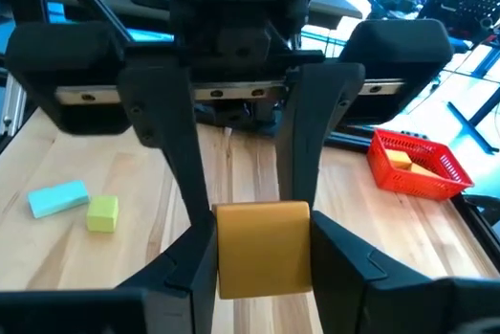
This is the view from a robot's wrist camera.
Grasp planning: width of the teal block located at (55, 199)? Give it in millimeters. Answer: I'd say 32 mm.
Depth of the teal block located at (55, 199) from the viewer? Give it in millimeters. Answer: The camera is 358 mm from the teal block located at (55, 199).
